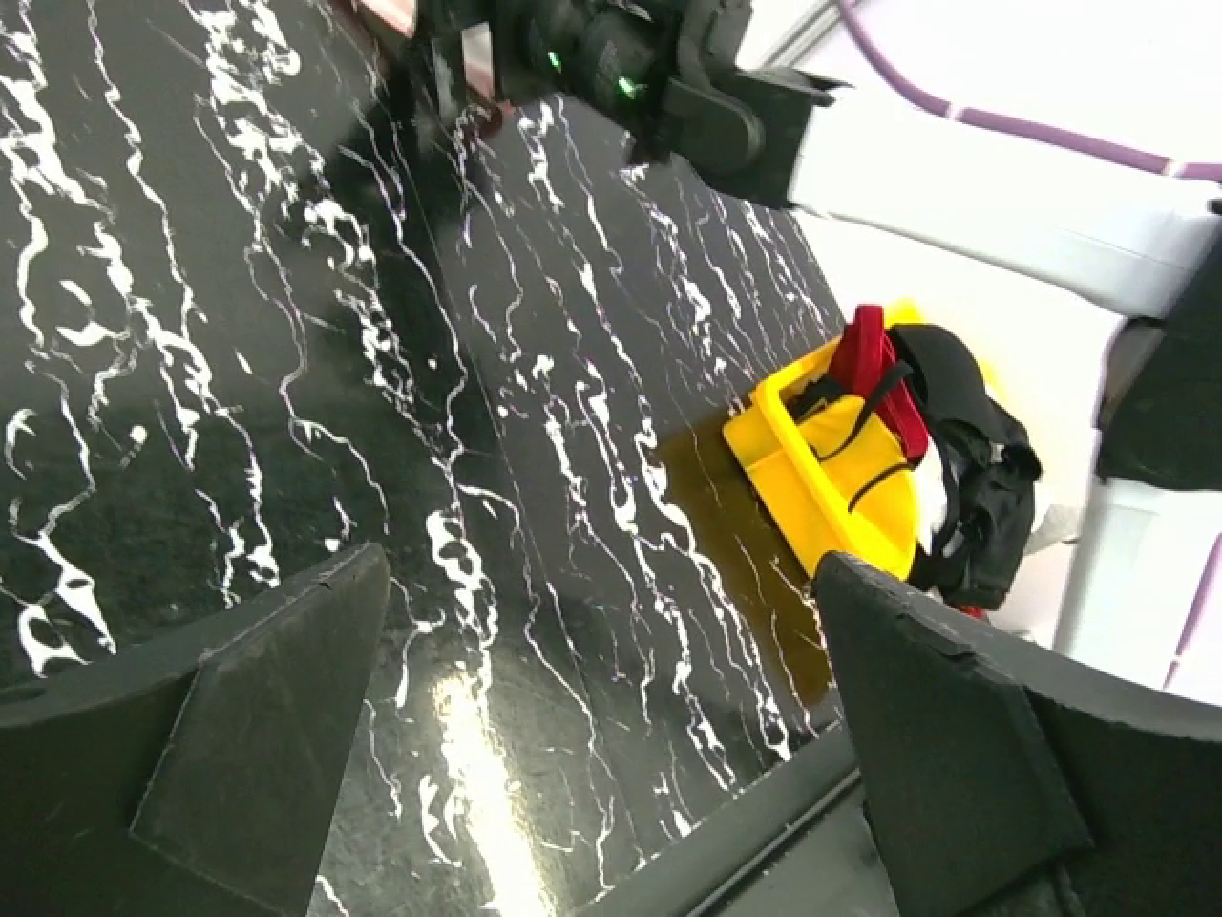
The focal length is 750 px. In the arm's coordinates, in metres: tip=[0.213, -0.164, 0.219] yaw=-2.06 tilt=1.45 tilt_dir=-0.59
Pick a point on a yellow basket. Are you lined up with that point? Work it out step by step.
Yellow basket: pixel (804, 501)
Where the gripper would land if lowered vertically: (271, 731)
Offset right in the picture ≈ 0.319 m
Offset up in the picture ≈ 0.198 m
Picture right, in the arm's axes = (cos(yaw), sin(yaw)) = (cos(-2.06), sin(-2.06)) = (-0.470, -0.883)
Picture up, in the arm's axes = (-sin(yaw), cos(yaw)) = (0.883, -0.470)
Move = offset right × picture right + offset up × picture up = 0.319 × (-0.470, -0.883) + 0.198 × (0.883, -0.470) = (0.025, -0.375) m
New position = tip + move = (0.213, -0.164) + (0.025, -0.375) = (0.238, -0.539) m
Distance to move = √(0.025² + (-0.375)²) = 0.376 m
Lined up (within 0.02 m)? 0.376 ≥ 0.02, so no
